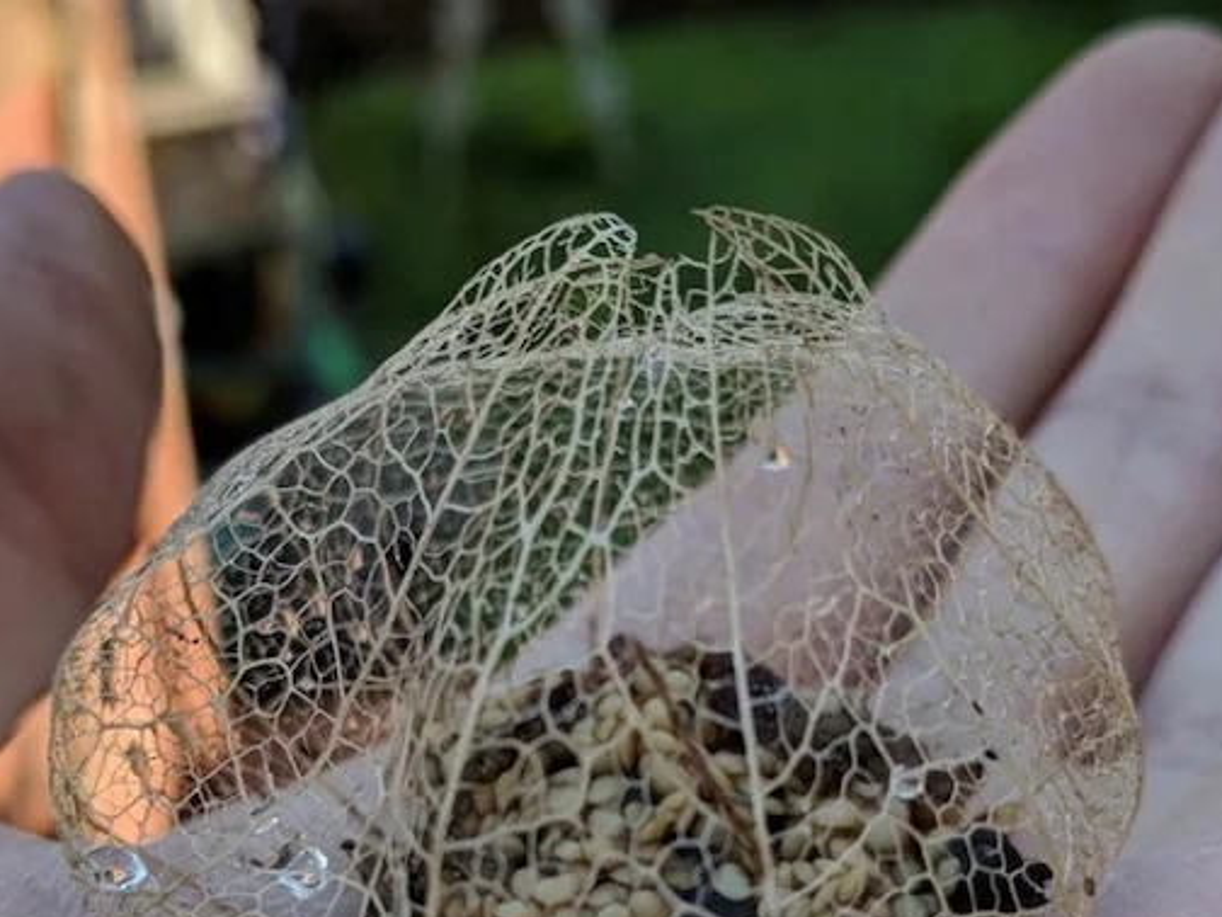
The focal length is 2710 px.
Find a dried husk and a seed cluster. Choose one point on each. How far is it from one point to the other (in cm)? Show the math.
Dried husk: pixel (614, 728), depth: about 10.7 cm
Seed cluster: pixel (687, 908), depth: about 10.2 cm
Offset in the image plane: about 0.7 cm
Depth offset = 10.7 - 10.2 = 0.5 cm
Total distance = sqrt(offset in the image plane^2 + depth offset^2) = sqrt(0.7^2 + 0.5^2) = 0.9 cm
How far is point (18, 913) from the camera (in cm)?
11.9
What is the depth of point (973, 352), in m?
0.156
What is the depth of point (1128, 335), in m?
0.154
